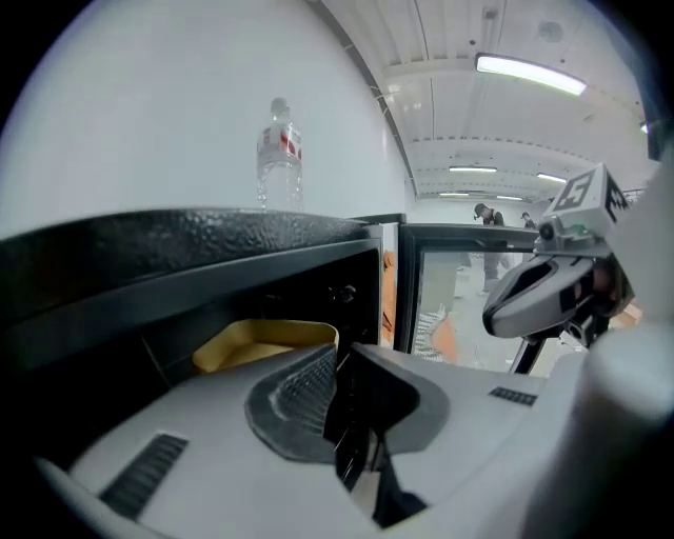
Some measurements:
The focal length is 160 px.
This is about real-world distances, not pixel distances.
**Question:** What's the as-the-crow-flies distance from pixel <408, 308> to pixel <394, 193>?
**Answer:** 2.34 m.

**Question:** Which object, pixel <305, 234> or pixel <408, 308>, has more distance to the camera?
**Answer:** Pixel <408, 308>.

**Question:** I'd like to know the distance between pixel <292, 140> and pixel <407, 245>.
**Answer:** 0.23 m.

